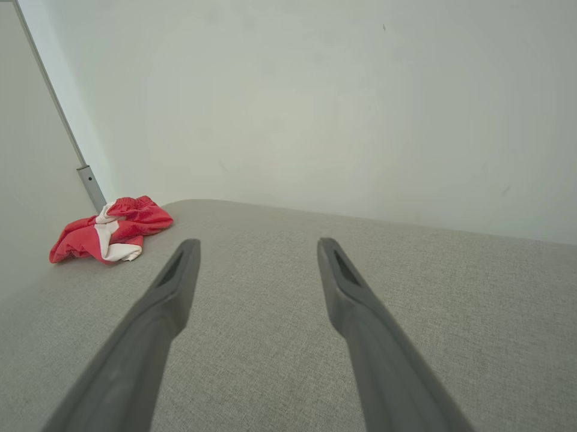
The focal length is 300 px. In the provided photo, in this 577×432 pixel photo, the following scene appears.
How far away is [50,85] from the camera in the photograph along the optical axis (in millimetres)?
815

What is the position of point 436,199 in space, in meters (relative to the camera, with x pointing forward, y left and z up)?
(0.498, -0.241, 0.027)

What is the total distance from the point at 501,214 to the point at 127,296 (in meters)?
0.525

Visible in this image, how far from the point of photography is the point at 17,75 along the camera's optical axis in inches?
29.21

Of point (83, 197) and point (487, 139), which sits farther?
point (83, 197)

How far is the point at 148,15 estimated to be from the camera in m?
0.629

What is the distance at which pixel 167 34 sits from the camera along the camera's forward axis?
627 millimetres

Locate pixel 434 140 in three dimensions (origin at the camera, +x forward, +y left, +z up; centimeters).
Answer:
(46.4, -22.2, 11.6)

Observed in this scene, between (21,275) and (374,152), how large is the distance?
3.447ft

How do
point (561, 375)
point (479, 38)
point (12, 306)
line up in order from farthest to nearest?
point (479, 38) > point (12, 306) > point (561, 375)

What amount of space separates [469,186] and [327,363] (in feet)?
1.264

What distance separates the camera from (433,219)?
1.685 feet

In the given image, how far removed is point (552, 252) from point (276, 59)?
0.487m

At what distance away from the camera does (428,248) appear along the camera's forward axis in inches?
12.90

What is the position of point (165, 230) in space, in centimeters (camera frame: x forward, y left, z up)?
(45.5, 19.5, -2.2)

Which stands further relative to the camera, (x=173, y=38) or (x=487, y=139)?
(x=173, y=38)

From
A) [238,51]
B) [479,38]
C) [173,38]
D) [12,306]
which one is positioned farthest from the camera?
[173,38]

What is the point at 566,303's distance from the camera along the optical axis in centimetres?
23.5

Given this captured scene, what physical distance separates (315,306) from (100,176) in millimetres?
1030

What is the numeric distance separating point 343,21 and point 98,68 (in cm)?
72.5

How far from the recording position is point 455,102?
0.429 m

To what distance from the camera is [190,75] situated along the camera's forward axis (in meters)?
0.645

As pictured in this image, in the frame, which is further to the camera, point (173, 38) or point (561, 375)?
point (173, 38)
